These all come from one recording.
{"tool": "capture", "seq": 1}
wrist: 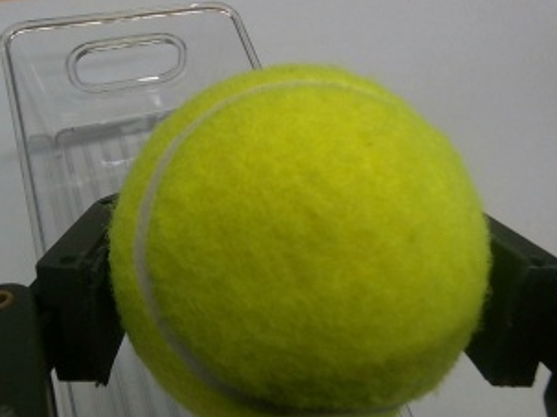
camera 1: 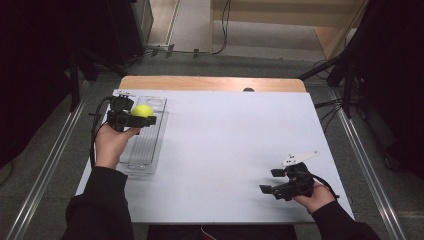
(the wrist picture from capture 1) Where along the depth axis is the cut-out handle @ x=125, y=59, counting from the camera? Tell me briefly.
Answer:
Roughly 24 centimeters.
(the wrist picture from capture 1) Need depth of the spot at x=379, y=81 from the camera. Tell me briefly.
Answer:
29 centimeters, roughly.
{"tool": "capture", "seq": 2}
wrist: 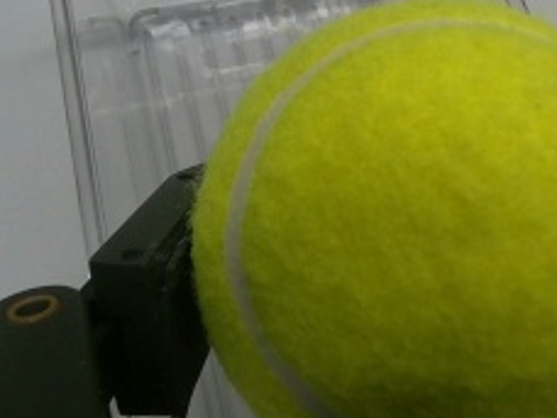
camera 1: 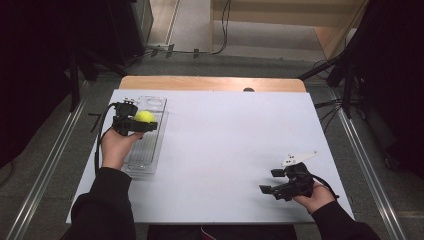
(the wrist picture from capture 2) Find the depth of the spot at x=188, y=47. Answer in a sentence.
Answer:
I'd estimate 20 centimeters.
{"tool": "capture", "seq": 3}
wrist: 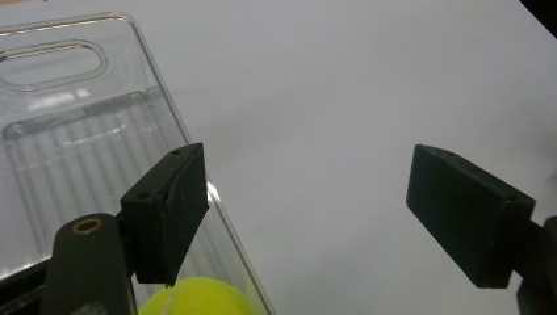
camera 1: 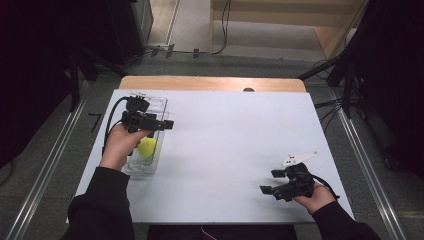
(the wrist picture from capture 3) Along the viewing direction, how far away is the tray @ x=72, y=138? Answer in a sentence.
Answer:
It's roughly 20 centimeters from the lens.
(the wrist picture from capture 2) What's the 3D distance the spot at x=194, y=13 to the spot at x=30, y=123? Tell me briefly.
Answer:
Looks like 7 centimeters.
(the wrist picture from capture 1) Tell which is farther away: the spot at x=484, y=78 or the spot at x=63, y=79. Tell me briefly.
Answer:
Probably the spot at x=484, y=78.
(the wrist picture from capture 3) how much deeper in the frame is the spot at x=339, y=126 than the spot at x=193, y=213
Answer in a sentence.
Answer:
Depth difference is 18 centimeters.
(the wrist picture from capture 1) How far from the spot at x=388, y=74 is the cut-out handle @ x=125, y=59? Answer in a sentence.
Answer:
I get 18 centimeters.
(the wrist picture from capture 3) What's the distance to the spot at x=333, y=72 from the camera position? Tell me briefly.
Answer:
Approximately 29 centimeters.
